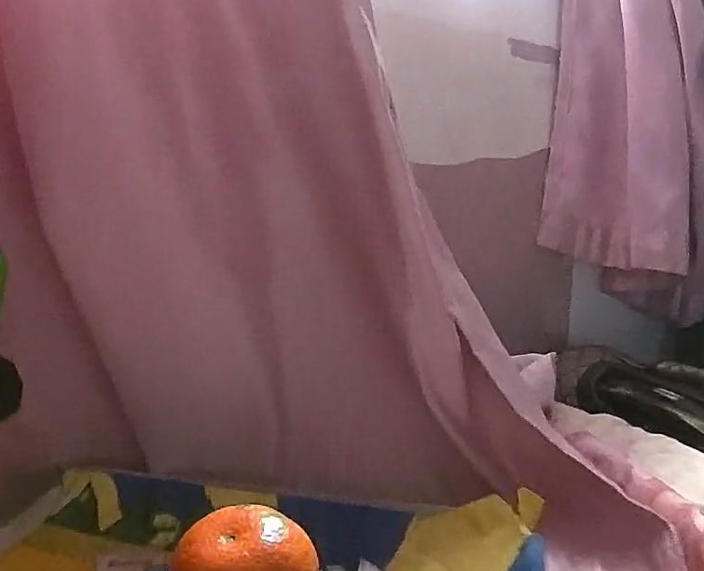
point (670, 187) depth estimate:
709mm
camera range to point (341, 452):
515mm
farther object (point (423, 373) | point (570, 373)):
Point (570, 373)
